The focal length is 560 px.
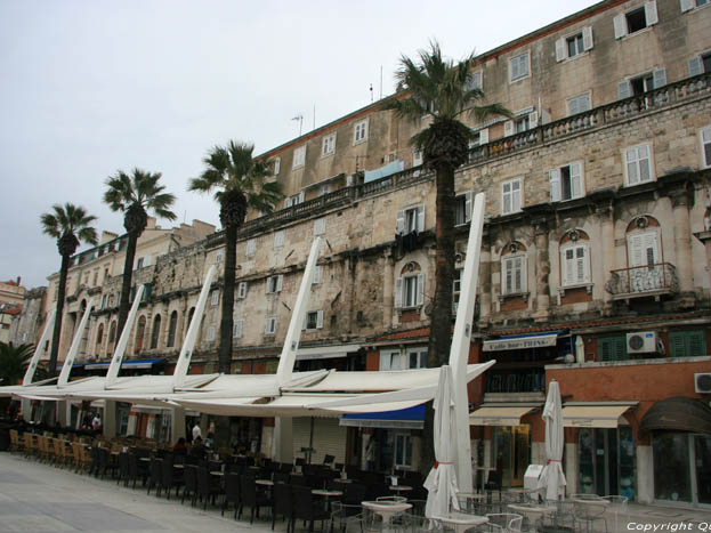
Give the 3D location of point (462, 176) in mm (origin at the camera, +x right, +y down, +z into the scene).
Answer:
(4658, -3913, 24268)

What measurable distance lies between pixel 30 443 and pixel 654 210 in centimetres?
2442

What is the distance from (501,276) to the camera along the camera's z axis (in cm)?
2141

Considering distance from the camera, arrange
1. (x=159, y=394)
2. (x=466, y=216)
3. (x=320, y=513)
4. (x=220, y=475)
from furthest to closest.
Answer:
(x=466, y=216) → (x=159, y=394) → (x=220, y=475) → (x=320, y=513)

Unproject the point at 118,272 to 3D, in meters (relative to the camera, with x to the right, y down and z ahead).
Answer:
(-21.02, 0.50, 49.94)

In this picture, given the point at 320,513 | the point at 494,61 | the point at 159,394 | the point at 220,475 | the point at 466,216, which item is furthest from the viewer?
the point at 494,61

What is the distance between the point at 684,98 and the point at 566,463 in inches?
488

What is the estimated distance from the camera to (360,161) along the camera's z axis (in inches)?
1299

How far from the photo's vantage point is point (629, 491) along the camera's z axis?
15897 millimetres

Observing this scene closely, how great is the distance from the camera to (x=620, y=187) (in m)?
18.9

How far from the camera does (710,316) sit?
50.8ft

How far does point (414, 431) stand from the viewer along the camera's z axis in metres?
22.0

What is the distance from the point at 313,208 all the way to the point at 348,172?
12.6 feet

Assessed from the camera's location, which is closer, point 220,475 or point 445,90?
point 220,475

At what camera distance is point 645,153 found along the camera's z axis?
18715 millimetres

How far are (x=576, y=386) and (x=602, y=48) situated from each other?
48.3ft

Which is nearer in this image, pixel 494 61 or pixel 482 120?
pixel 482 120

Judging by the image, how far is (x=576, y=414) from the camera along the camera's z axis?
16.2m

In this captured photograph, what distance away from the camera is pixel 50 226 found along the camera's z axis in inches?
1663

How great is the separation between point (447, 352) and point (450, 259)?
8.43 ft

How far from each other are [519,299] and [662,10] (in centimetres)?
1290

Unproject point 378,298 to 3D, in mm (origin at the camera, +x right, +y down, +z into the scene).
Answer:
(1061, 1480, 25973)

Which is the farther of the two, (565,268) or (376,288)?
(376,288)
